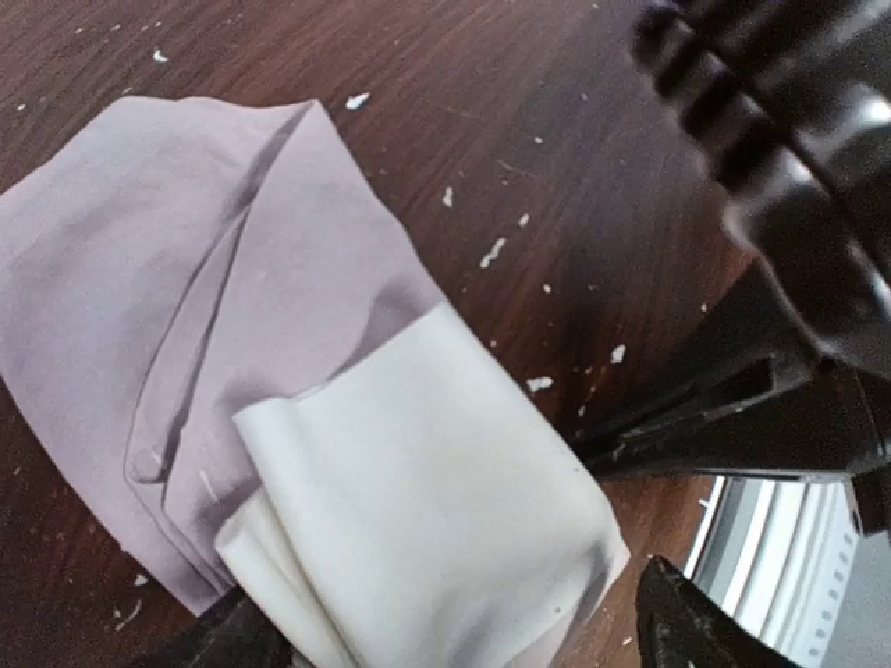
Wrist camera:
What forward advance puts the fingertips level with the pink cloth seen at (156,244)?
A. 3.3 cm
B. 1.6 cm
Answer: A. 3.3 cm
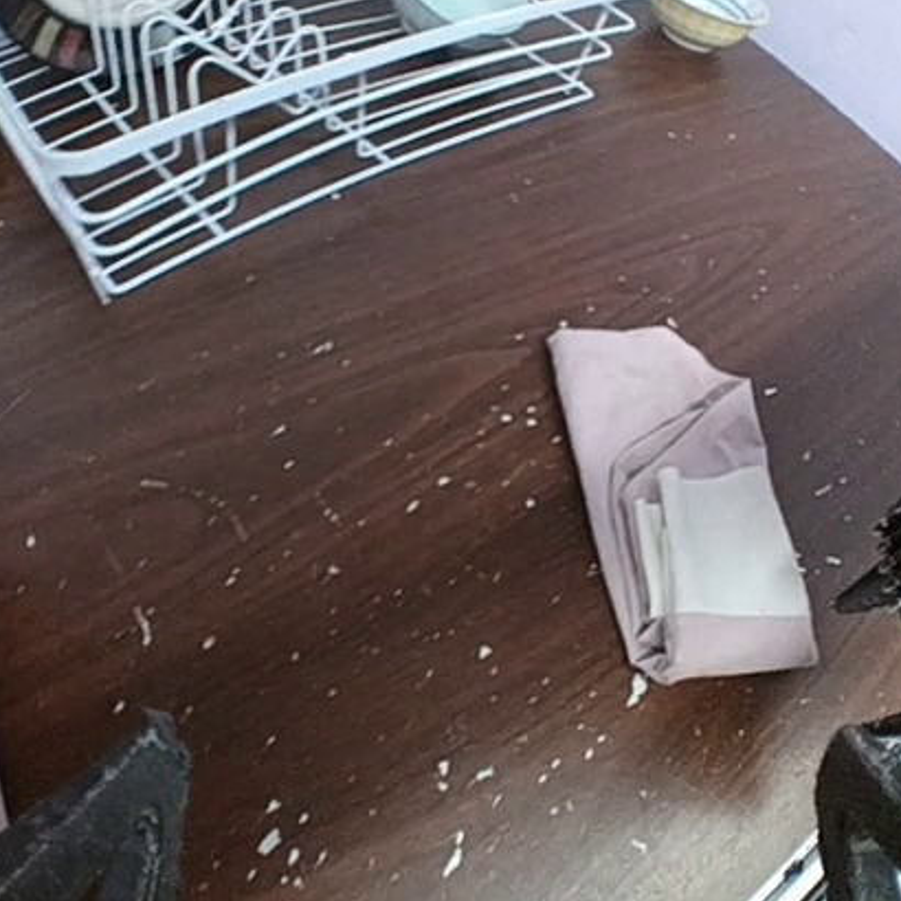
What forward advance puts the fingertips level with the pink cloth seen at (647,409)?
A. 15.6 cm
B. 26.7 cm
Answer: B. 26.7 cm
